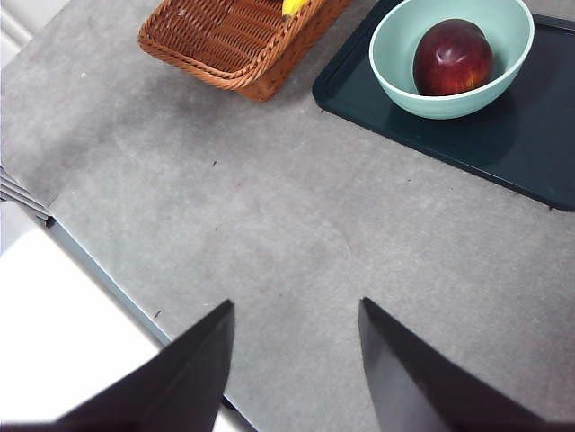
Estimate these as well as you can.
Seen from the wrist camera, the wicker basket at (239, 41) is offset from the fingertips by 2.5 inches to the left.
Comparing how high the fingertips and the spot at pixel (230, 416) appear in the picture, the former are higher.
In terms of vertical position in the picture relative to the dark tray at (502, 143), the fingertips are further down.
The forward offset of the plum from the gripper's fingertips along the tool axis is 8.7 inches.
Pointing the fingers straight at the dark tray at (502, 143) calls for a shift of 6.5 inches to the right and 0.3 inches up.
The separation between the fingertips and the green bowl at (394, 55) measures 11.9 inches.
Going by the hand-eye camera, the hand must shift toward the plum up.
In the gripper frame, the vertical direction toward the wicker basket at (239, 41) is up.
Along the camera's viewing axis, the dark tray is 12.7 inches out.
